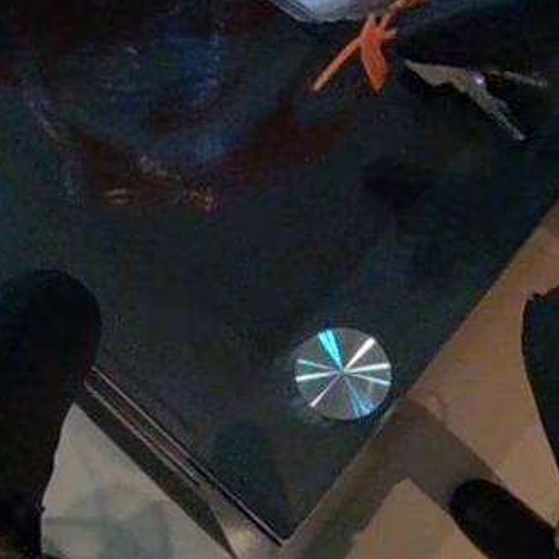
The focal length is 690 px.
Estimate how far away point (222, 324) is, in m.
0.214
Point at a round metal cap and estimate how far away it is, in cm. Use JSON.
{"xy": [341, 373], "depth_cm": 20.4}
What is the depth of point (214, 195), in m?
0.235
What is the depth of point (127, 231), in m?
0.230
